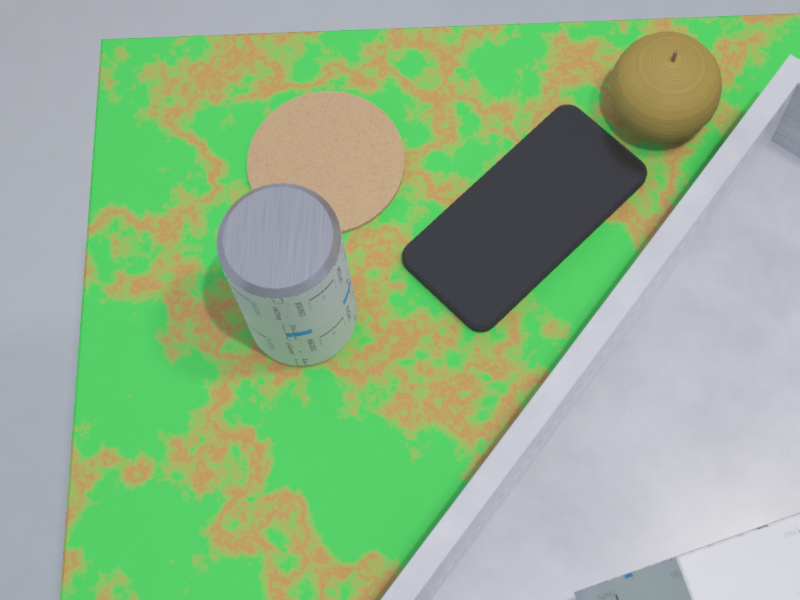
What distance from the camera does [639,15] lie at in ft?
6.408

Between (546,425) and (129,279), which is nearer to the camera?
(546,425)

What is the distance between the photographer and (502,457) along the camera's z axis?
0.691 metres

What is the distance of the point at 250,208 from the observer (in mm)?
696

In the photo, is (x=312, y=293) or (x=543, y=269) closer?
(x=312, y=293)

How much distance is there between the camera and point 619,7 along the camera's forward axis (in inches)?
77.14

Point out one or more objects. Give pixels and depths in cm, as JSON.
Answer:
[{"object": "can", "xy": [289, 272], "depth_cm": 68.2}, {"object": "phone", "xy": [523, 217], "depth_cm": 81.2}]

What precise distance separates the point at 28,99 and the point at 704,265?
138.7 cm

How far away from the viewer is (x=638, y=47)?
797 mm

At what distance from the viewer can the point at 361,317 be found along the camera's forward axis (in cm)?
80.2

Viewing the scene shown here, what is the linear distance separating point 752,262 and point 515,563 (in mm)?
234

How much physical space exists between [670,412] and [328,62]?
0.316 m

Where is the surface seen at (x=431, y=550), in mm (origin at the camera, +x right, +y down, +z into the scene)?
(16, 128, 675)

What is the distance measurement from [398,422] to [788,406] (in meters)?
0.227

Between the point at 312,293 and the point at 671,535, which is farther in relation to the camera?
the point at 671,535

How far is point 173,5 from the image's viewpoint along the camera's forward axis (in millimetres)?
1994

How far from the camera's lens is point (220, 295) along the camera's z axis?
811 millimetres

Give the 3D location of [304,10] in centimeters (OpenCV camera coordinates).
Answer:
(-14.3, -43.4, 198.1)
